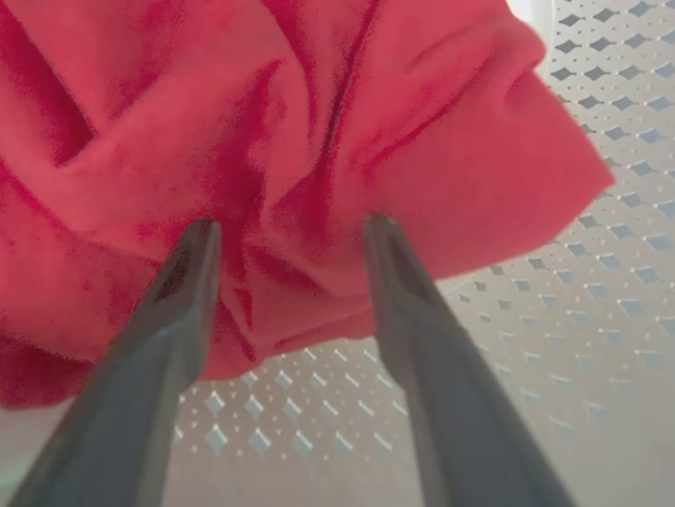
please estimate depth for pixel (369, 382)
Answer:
19.9 centimeters
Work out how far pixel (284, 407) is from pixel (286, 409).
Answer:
0.1 centimeters
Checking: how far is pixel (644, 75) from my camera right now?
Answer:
22.2 centimeters
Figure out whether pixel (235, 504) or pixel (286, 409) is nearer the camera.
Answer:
Pixel (235, 504)
